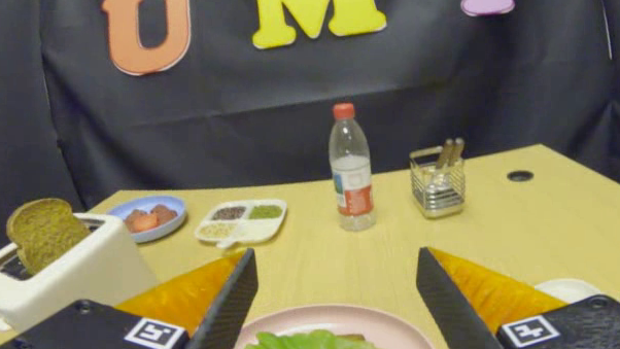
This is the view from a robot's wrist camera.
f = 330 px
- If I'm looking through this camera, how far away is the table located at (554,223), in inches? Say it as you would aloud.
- Sixteen inches.
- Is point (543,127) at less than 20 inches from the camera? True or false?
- False.
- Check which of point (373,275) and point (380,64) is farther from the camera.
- Point (380,64).
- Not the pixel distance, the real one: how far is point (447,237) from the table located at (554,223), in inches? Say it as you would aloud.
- Seven inches.
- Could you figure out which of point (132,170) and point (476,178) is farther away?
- Point (132,170).
